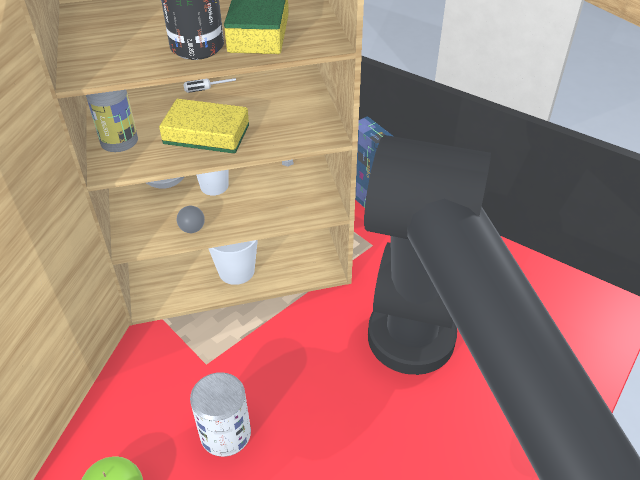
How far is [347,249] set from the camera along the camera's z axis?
1.14m

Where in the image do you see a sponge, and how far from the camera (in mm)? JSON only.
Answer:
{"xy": [204, 125], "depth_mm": 961}

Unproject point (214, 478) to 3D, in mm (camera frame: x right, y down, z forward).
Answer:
(-147, 333, 954)

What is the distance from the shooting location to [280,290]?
3.870 ft

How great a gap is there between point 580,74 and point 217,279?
2.56 metres

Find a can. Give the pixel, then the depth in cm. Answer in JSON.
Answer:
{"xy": [221, 413], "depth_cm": 90.2}

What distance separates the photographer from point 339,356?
1095 millimetres

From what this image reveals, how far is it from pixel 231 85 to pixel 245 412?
50.6 centimetres

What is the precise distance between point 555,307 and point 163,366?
65.8 centimetres

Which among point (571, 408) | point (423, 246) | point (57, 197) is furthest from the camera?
point (57, 197)

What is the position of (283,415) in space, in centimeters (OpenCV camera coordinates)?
(-5.5, 26.2, 102.2)

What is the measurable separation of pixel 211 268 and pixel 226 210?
15.5cm

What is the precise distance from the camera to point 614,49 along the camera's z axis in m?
3.33

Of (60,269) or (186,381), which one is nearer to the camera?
(60,269)

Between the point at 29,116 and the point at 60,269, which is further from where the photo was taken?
the point at 60,269

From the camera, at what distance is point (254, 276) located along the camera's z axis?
1.20 m

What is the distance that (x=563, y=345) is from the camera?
0.61 meters

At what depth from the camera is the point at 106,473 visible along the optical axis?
2.891 ft

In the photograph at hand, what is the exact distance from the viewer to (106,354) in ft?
3.54
